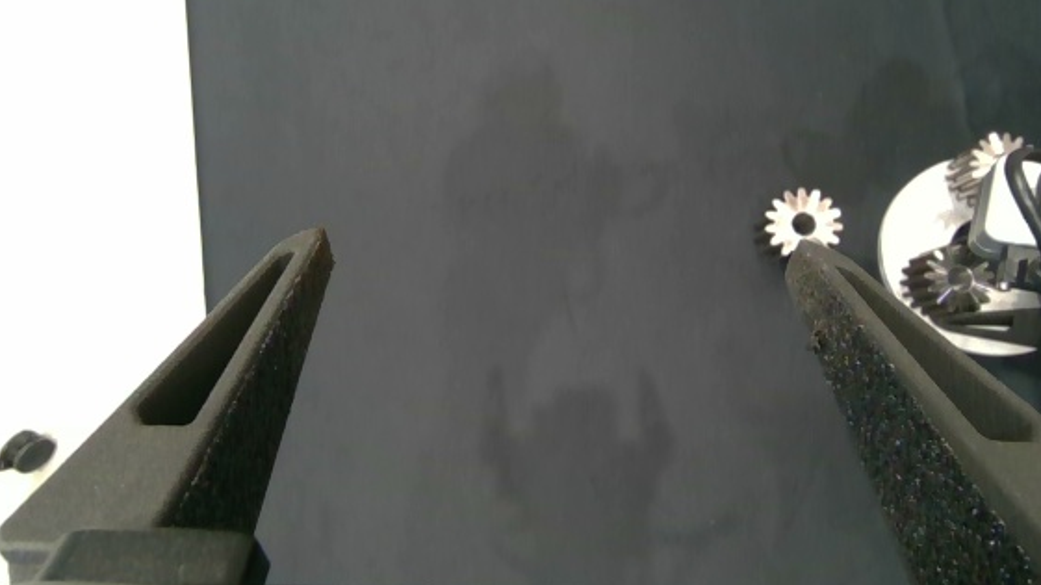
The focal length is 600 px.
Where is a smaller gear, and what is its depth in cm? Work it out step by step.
Position in the image: (804, 218)
Opposite edges: (764, 228), (839, 212)
Apparent size = sqrt((839 - 764)^2 + (228 - 212)^2) = 77 px
Actual size ≈ 4.9 cm
Depth = focal length * actual size / apparent size = 600 * 4.9 / 77 = 38.2 cm
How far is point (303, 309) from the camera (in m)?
0.110
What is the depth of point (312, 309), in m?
0.116
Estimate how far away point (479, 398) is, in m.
0.446
